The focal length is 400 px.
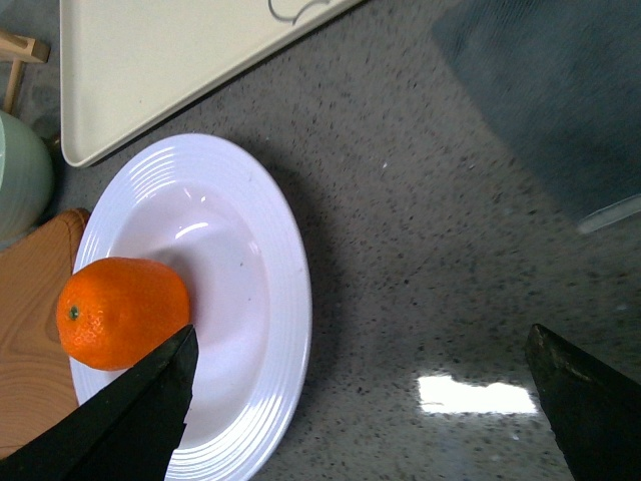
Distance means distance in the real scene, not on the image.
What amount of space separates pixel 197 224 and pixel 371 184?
12.6cm

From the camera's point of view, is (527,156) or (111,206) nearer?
(527,156)

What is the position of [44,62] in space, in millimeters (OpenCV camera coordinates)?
(-320, -212, 457)

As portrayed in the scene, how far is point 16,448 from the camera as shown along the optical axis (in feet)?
1.17

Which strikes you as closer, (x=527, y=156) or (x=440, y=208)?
(x=527, y=156)

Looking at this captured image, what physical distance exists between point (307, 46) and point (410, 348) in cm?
19.1

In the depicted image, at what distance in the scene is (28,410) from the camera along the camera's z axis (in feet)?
1.16

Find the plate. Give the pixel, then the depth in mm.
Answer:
[291, 302], 198 mm

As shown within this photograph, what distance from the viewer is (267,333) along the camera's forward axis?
209 millimetres

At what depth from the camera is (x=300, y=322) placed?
0.625 ft

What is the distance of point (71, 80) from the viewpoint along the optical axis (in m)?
0.40

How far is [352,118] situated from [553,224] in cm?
11.9

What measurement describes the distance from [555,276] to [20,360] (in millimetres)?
442

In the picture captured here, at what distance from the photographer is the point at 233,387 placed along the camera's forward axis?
23.6 cm

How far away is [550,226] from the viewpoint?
0.17 meters

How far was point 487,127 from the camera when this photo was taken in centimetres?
18.6

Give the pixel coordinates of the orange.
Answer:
(121, 312)

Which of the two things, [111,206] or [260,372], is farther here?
[111,206]

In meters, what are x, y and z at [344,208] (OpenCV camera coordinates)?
(0.013, -0.020, 0.222)
